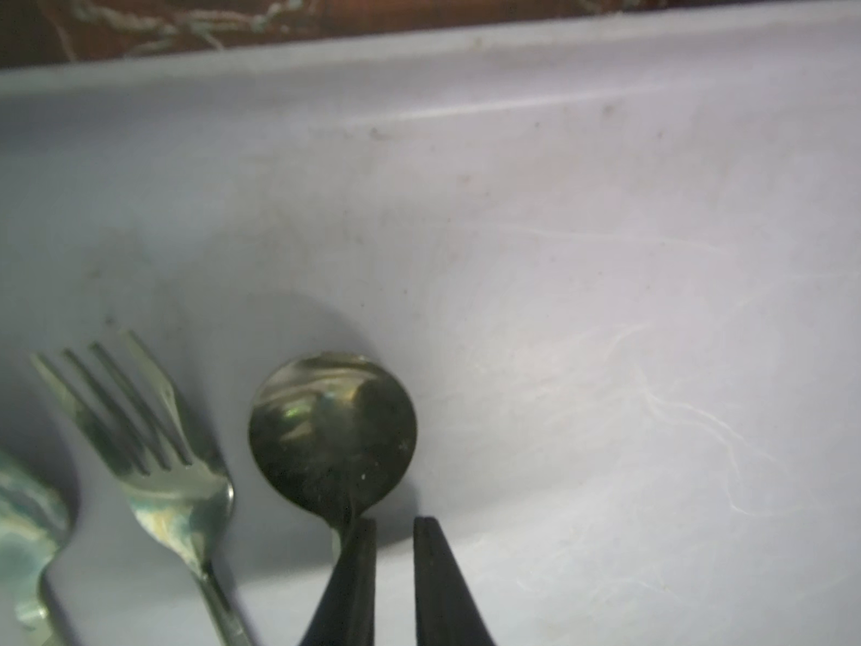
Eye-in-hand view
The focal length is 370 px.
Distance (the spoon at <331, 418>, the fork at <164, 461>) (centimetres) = 4.1
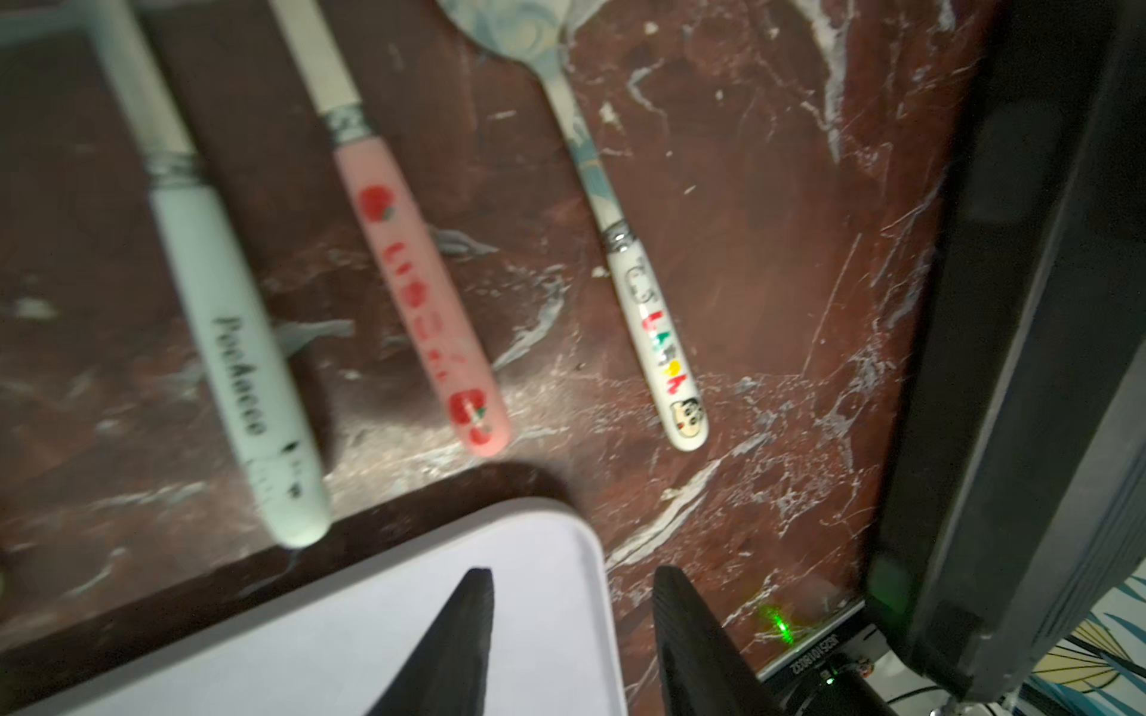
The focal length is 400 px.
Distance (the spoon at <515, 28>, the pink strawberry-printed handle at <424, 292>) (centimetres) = 6.1
